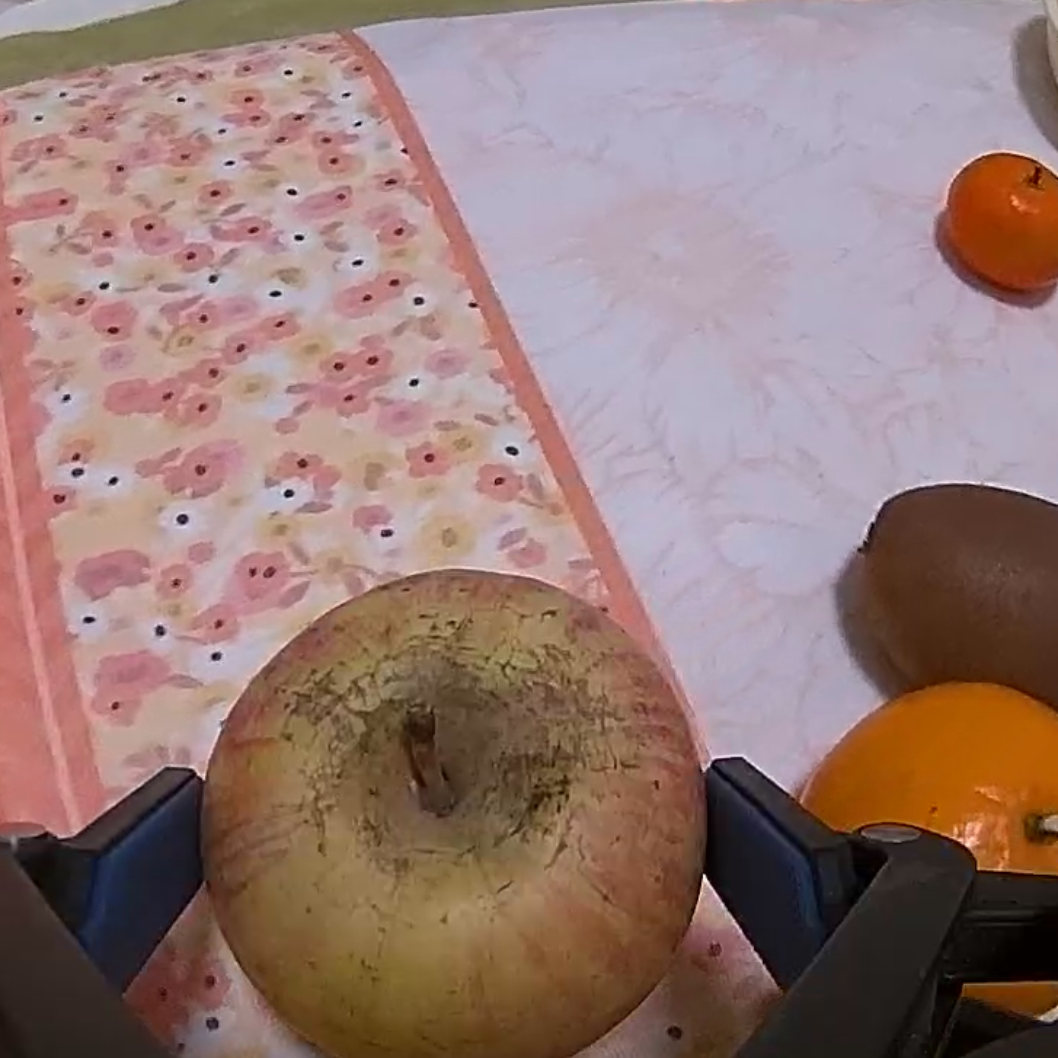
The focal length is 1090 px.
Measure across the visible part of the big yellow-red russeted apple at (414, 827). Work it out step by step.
Physical size ≈ 6.2 cm
Endpoints: (203, 827), (703, 827)
Size in pixels = 703 - 203 = 500 px
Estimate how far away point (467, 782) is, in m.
0.123
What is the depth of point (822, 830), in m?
0.114
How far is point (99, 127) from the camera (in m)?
0.260
